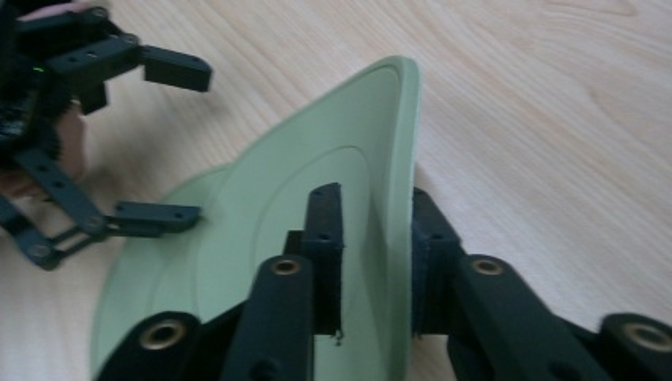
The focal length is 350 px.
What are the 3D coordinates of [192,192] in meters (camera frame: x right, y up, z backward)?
(-0.088, -0.002, -0.213)

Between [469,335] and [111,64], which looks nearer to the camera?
[469,335]

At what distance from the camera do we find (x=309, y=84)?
0.733 feet

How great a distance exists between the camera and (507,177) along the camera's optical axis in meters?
0.163

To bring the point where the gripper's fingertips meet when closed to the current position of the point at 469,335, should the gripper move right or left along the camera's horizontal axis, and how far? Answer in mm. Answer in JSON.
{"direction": "right", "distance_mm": 17}

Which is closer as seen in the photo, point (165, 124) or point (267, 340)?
point (267, 340)

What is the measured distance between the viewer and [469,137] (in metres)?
0.176

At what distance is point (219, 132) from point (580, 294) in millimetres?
215

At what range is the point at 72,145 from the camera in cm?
20.0

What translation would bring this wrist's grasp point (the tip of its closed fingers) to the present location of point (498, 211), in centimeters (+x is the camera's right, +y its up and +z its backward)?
(6.6, -0.4, -4.6)

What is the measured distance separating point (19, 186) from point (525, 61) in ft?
0.858

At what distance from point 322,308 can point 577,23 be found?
0.672 ft

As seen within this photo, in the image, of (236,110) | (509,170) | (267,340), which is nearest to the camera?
(267,340)

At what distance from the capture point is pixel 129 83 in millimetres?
283

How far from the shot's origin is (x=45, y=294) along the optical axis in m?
0.224

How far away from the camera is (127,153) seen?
0.823 ft

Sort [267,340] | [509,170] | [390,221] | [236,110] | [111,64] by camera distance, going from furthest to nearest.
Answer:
[236,110] → [111,64] → [509,170] → [390,221] → [267,340]

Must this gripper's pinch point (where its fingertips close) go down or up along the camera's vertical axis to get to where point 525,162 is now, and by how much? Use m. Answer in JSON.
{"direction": "up", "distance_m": 0.020}

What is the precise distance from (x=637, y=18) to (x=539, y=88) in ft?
0.196

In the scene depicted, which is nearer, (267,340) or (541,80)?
(267,340)

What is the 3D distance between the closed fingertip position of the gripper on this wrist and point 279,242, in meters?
0.072

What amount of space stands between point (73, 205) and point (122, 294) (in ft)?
0.239

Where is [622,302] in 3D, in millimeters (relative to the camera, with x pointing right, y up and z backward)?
(111, -43, -132)

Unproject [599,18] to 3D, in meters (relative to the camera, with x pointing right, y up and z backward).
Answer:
(0.139, 0.090, -0.180)

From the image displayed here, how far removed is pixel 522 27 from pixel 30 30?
0.261 m

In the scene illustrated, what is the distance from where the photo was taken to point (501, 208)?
158mm

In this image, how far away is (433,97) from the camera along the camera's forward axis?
0.629 ft
